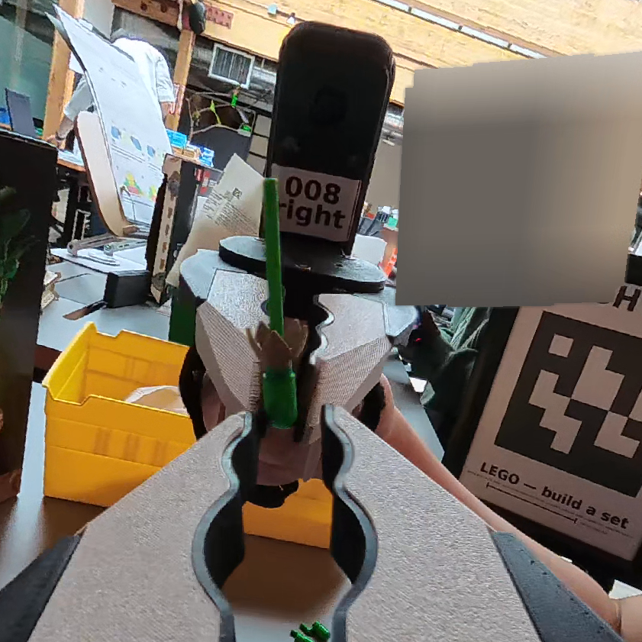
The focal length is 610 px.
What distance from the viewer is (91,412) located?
46.3 cm

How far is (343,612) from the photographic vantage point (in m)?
0.07

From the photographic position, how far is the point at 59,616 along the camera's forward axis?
7.3 cm

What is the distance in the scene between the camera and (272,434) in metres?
0.25

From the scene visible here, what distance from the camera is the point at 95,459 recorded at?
0.47m

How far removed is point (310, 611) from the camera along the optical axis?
43.8 cm
